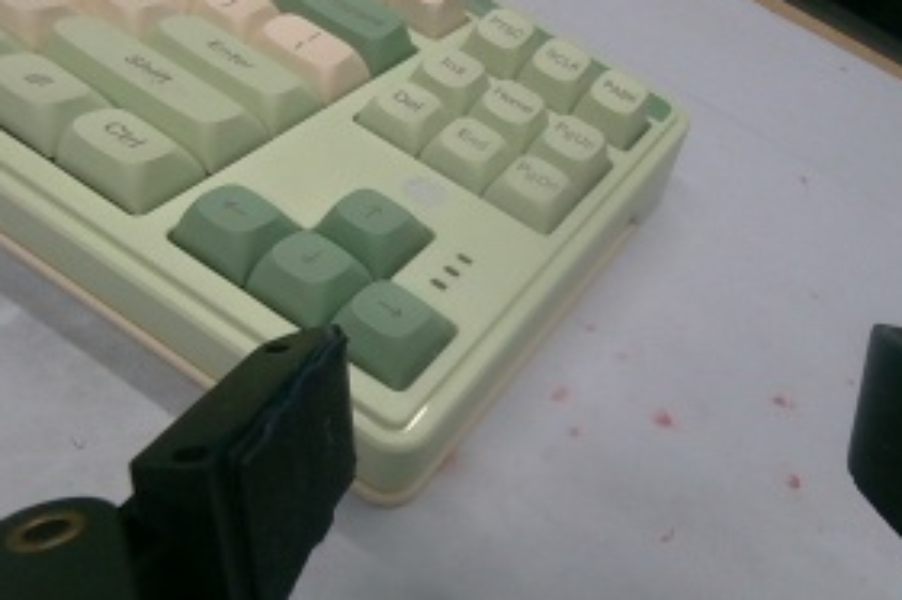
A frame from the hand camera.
[request] Grasp planning: width of one of the green arrow keys?
[reply] 17 mm
[request] Camera distance of the green arrow keys?
[reply] I'd say 135 mm.
